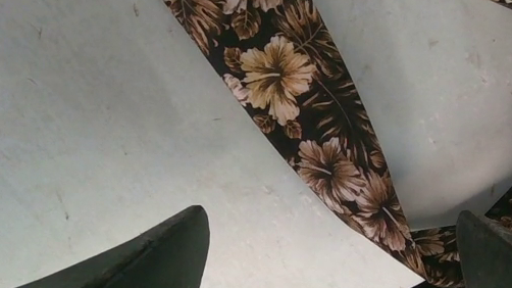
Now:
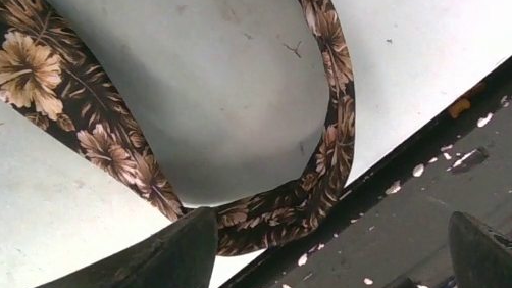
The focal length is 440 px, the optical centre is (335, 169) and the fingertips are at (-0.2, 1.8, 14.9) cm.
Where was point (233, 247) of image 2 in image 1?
[447, 279]
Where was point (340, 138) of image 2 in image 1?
out of view
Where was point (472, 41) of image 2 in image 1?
out of view
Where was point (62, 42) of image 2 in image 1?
[324, 54]
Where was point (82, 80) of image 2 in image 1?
[332, 93]
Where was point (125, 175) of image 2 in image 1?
[344, 191]
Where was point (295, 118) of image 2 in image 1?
[494, 163]
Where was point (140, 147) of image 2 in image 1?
[380, 168]
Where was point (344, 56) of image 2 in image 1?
out of view
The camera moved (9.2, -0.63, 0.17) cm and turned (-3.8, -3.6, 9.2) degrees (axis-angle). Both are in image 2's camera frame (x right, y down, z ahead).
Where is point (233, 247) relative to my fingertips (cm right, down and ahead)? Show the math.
Same point in image 1: (447, 279)
Lens distortion: small
Without the rotation = (447, 279) rotated by (3.8, 3.6, -9.2) degrees = (489, 229)
Shift in x = 489 - 233 = 256 px
Pixels from centre = 489 - 335 = 154 px
Depth = (focal length · move right - pixels from centre · move ahead) / shift = (440 · 9.2 - 154 · 0.17) / 256 = (4048 - 26.18) / 256 = 4021.82 / 256 = 15.7 cm
Right of the camera = (x - centre x) · depth / focal length = (233 - 335) · 15.7 / 440 = -3.6 cm
Down from the camera = (y - centre y) · depth / focal length = (247 - 169) · 15.7 / 440 = 2.8 cm
Offset = (right, down, depth) - fingertips = (-3.6, 2.8, 15.7) - (-0.2, 1.8, 14.9) = (-3.4, 1.0, 0.8) cm
If I closed now, would that point be between the fingertips? maybe
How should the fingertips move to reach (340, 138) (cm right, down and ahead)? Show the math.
Same point in image 1: out of view, so can't triangulate
Estimated depth ≈ 14.3 cm
Right of the camera = (x - centre x) · depth / focal length = (340 - 335) · 14.3 / 440 = 0.2 cm
Down from the camera = (y - centre y) · depth / focal length = (138 - 169) · 14.3 / 440 = -1.0 cm
Offset = (right, down, depth) - fingertips = (0.2, -1.0, 14.3) - (-0.2, 1.8, 14.9) = (0.4, -2.8, -0.6) cm
If I closed now, would that point be between the fingertips? no
